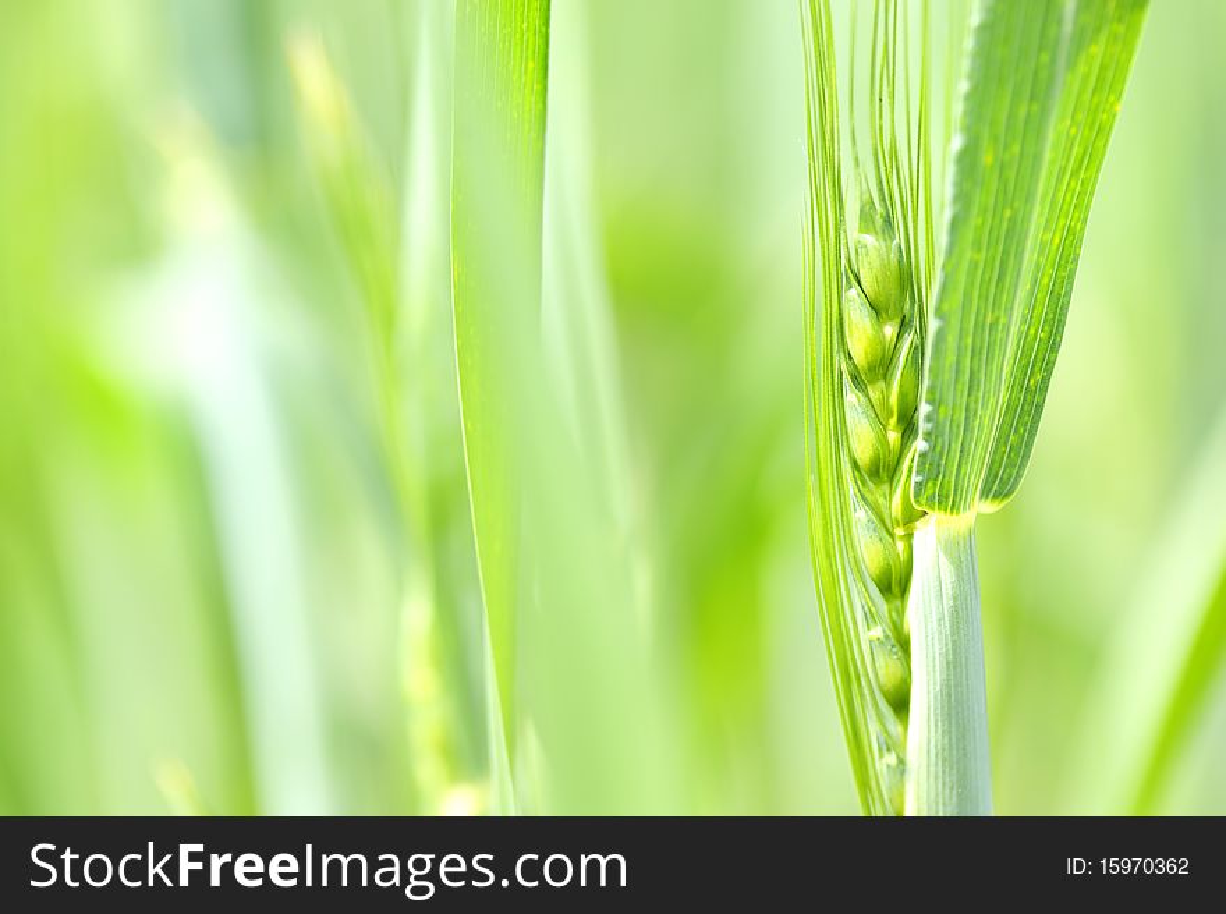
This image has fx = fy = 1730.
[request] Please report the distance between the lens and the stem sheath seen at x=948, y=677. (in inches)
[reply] 6.0 inches.
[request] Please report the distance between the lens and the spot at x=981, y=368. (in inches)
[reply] 5.8 inches.
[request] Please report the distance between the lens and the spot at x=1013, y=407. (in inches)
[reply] 6.0 inches.
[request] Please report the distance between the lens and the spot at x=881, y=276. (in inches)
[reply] 6.1 inches.
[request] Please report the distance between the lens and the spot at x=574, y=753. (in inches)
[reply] 5.9 inches.
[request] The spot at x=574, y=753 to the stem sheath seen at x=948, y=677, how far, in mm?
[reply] 33 millimeters.
